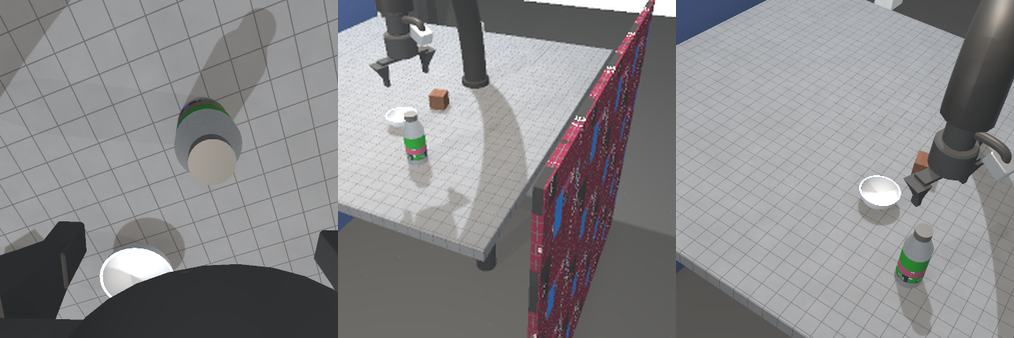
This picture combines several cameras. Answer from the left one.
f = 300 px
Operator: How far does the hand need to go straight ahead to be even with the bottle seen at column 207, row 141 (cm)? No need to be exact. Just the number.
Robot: 8
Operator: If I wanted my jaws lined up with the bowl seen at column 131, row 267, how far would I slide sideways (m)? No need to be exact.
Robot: 0.07 to the left
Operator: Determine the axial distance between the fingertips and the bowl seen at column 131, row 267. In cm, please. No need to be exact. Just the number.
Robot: 21
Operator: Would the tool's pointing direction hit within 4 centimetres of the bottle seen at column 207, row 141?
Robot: yes
